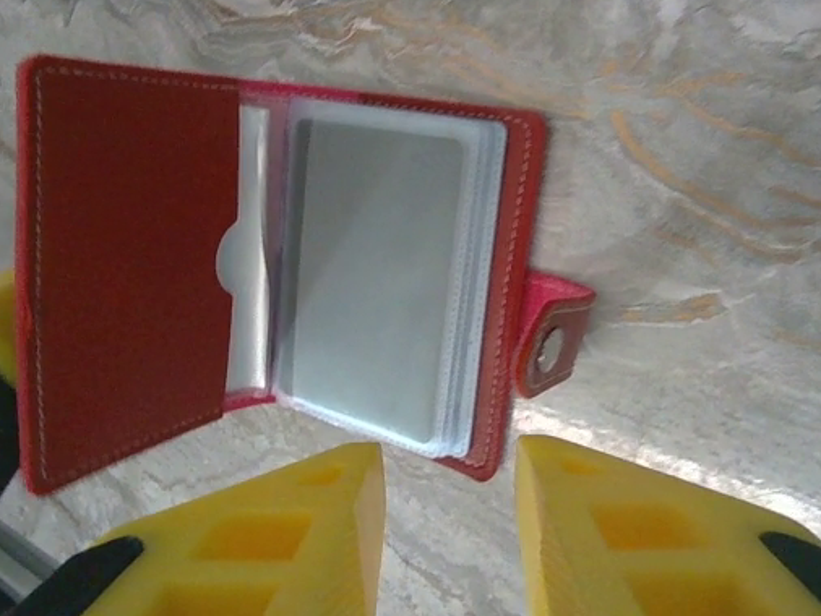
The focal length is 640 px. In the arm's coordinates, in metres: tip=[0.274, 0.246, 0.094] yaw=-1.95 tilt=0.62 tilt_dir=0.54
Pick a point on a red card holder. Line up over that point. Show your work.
Red card holder: at (128, 179)
Where the gripper would land: (576, 365)
Gap right in the picture ≈ -0.095 m
Gap up in the picture ≈ 0.044 m
Picture right, in the arm's axes = (cos(yaw), sin(yaw)) = (cos(-1.95), sin(-1.95)) = (-0.370, -0.929)
Picture up, in the arm's axes = (-sin(yaw), cos(yaw)) = (0.929, -0.370)
Move = gap right × picture right + gap up × picture up = -0.095 × (-0.370, -0.929) + 0.044 × (0.929, -0.370) = (0.076, 0.072) m
Goal = tip + move = (0.274, 0.246) + (0.076, 0.072) = (0.350, 0.318) m
Distance to move = √(0.076² + 0.072²) = 0.105 m
Lined up before the move (within 0.02 m)? 0.105 ≥ 0.02, so no
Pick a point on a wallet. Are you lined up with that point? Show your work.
Wallet: at (237, 243)
Where the gripper would land: (576, 365)
Gap right in the picture ≈ -0.100 m
Gap up in the picture ≈ 0.025 m
Picture right, in the arm's axes = (cos(yaw), sin(yaw)) = (cos(-1.95), sin(-1.95)) = (-0.370, -0.929)
Picture up, in the arm's axes = (-sin(yaw), cos(yaw)) = (0.929, -0.370)
Move = gap right × picture right + gap up × picture up = -0.100 × (-0.370, -0.929) + 0.025 × (0.929, -0.370) = (0.060, 0.084) m
Goal = tip + move = (0.274, 0.246) + (0.060, 0.084) = (0.334, 0.330) m
Distance to move = √(0.060² + 0.084²) = 0.103 m
Lined up (within 0.02 m)? 0.103 ≥ 0.02, so no
